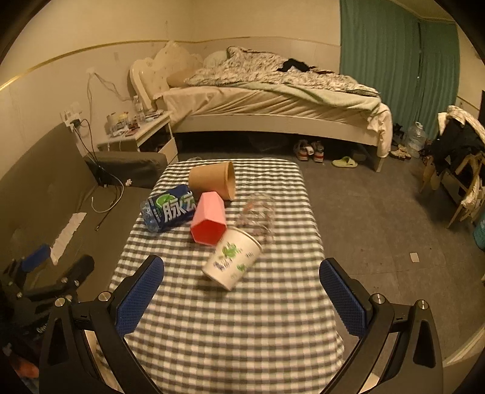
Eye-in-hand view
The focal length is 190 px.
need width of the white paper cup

About 5.7 centimeters across.

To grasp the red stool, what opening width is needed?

I don't see a red stool.

